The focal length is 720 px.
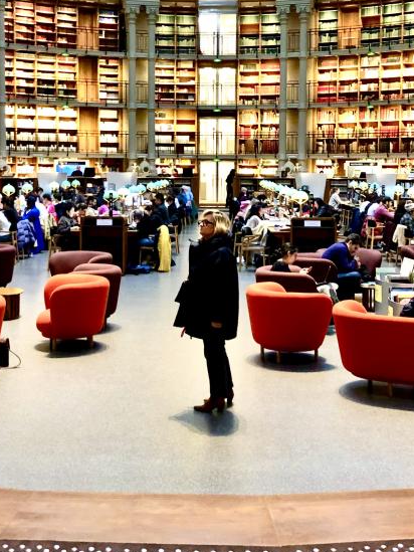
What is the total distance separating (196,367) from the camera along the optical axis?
6.70m

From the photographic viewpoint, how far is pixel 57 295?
272 inches

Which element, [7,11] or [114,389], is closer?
[114,389]

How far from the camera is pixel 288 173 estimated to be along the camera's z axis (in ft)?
78.3

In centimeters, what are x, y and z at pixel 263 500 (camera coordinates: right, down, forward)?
(23, 91, 308)

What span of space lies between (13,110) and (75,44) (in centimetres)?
313

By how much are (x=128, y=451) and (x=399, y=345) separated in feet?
7.40

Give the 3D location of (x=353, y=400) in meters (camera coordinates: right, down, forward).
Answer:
(1.12, 0.94, 5.66)

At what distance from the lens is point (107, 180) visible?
21.6 metres

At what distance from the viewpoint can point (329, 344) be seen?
7503 millimetres

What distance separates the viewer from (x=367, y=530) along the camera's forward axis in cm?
271

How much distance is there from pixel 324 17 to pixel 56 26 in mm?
8941

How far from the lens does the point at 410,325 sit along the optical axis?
546 cm

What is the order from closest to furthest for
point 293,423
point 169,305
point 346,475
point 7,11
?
point 346,475 → point 293,423 → point 169,305 → point 7,11

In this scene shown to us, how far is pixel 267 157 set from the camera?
2446 cm

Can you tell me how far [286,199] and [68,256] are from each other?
7.65 m

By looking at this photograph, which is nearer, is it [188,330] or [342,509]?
[342,509]

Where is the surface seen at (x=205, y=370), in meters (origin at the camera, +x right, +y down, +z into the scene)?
(-0.02, 0.84, 6.64)

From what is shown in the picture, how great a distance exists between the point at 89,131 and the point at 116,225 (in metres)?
12.6

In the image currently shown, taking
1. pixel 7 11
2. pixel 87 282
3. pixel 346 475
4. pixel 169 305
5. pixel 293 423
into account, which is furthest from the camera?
pixel 7 11

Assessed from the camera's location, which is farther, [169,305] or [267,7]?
[267,7]

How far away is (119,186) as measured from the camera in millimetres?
20494

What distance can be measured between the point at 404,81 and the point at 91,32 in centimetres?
1041
